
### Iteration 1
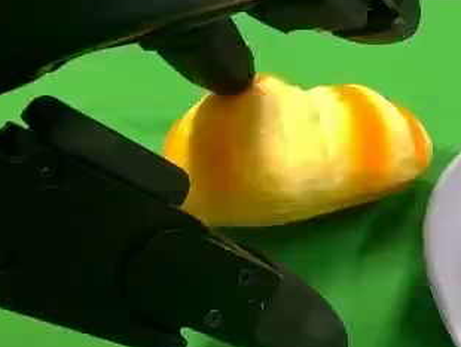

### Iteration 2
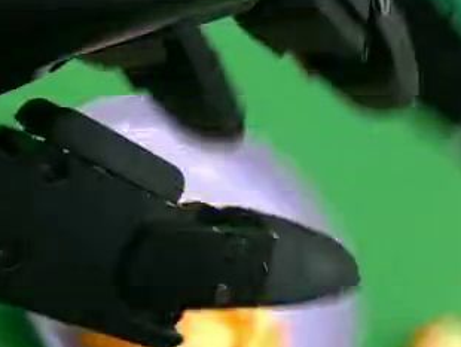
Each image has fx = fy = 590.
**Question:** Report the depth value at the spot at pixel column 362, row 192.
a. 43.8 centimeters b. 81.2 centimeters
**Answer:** a.

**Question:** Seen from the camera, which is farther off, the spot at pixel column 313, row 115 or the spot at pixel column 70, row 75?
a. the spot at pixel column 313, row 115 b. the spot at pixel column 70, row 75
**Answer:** a.

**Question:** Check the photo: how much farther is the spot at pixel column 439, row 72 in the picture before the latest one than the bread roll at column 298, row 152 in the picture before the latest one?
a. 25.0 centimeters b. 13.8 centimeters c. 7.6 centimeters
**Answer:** b.

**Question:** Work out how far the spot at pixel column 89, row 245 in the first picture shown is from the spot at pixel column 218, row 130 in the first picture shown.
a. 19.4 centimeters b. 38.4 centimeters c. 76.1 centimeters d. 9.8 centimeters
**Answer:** d.

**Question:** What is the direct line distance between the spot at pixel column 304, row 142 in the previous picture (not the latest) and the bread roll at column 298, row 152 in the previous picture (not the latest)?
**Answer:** 0.4 centimeters

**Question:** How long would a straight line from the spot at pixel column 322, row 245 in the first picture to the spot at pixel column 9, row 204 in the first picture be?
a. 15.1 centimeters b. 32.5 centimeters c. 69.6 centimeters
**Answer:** a.

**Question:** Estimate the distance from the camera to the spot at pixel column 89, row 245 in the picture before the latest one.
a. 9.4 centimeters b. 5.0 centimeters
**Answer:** a.

